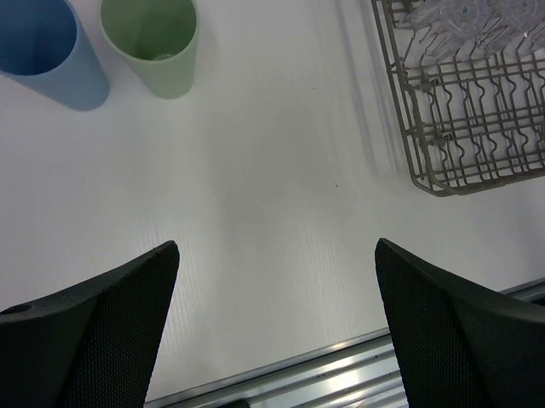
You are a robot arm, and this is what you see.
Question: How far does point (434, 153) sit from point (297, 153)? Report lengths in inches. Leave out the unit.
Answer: 8

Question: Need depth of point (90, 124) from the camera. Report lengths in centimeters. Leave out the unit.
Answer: 40

